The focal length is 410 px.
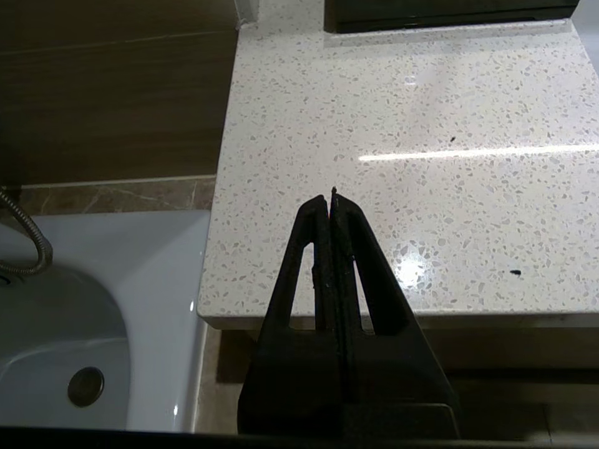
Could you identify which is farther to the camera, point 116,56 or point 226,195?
point 116,56

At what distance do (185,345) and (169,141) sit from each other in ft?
0.968

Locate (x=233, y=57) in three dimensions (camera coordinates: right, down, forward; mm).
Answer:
(-78, -194, 466)

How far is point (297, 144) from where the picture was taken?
34.2 cm

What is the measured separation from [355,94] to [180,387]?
38.6 cm

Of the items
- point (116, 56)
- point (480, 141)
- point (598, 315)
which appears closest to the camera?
point (598, 315)

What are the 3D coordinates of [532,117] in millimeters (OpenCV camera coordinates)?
(190, -87, 329)

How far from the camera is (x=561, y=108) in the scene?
331 millimetres

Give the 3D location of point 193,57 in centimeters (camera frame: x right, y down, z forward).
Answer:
(-12.4, -19.5, 46.7)

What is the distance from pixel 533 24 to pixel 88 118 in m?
0.547

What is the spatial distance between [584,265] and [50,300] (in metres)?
0.710

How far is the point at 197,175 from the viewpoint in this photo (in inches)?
26.48

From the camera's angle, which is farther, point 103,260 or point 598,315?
point 103,260

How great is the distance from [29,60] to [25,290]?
37.2 cm

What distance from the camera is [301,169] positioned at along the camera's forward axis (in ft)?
1.081

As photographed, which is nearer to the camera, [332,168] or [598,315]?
[598,315]

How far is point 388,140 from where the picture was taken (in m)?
0.333

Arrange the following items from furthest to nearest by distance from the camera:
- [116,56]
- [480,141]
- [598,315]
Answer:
1. [116,56]
2. [480,141]
3. [598,315]

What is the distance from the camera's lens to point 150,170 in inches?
25.99

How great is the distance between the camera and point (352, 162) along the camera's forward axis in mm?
327

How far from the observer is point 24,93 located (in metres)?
0.518

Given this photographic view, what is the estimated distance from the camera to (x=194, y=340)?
506 millimetres

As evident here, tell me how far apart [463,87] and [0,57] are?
0.517 metres
